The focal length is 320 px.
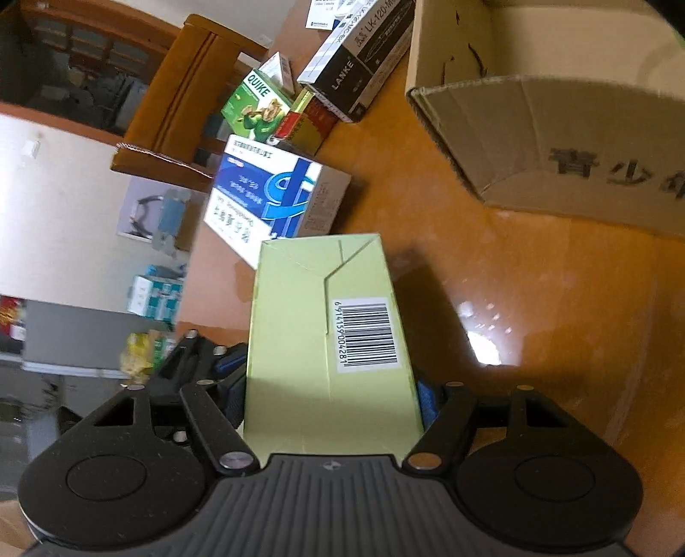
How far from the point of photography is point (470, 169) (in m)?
0.14

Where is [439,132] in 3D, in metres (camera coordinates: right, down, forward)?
(0.044, -0.067, 0.114)

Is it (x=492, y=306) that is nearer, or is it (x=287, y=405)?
(x=287, y=405)

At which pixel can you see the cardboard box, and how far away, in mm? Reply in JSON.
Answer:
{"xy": [557, 163], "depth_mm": 100}

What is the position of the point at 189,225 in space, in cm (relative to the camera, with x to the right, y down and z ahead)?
(-71.3, -34.8, 147.0)

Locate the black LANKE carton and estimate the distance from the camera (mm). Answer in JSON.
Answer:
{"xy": [364, 64], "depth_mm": 214}

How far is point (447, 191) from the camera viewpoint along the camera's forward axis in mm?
193

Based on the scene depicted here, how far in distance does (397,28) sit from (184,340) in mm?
309

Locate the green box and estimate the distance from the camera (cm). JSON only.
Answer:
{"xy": [330, 343], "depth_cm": 12.7}

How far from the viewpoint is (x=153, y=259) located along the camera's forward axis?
1557mm

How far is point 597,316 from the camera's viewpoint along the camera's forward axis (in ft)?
0.41

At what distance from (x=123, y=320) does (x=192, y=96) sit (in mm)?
1540

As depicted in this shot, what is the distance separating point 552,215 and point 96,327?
2.01 m

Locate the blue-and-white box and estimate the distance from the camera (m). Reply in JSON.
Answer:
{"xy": [274, 197], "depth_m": 0.233}

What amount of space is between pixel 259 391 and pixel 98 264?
1730 mm

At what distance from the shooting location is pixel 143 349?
1.61m

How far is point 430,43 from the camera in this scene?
9.8 cm

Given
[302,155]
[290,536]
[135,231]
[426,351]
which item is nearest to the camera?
[290,536]

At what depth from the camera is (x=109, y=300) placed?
1.43m

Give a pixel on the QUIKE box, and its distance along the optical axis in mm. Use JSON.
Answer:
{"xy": [257, 107], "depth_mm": 301}

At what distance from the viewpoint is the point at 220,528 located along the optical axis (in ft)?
0.13
